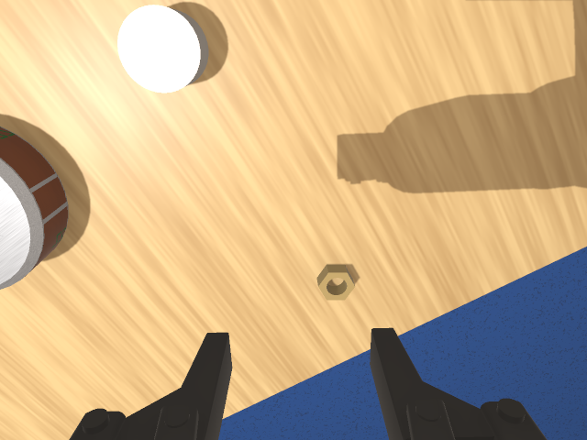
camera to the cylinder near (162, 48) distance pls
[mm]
around 180 mm
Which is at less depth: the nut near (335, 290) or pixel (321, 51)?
pixel (321, 51)
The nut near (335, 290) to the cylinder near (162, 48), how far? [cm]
around 16.2 cm
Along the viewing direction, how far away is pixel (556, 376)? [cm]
around 120.9 cm
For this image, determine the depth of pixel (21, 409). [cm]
around 29.0 cm
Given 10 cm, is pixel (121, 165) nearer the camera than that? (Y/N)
N
